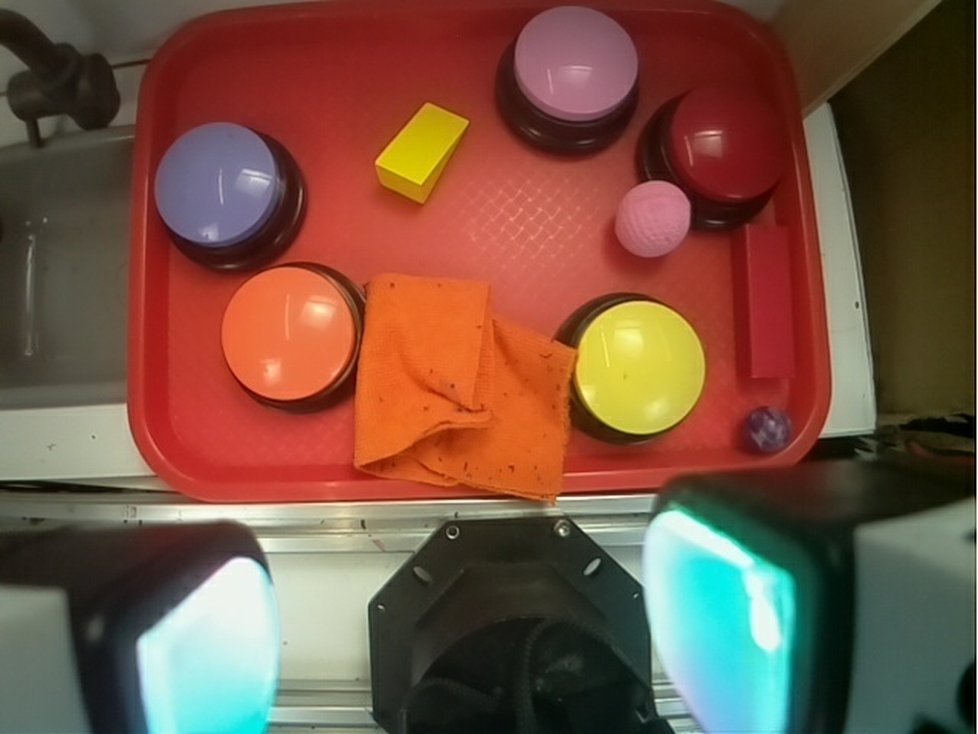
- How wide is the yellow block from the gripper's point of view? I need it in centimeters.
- About 3.3 cm across.
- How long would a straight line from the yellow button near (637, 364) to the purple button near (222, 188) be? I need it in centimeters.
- ~24.5 cm
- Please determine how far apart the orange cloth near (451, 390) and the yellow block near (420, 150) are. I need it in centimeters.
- About 13.9 cm apart.
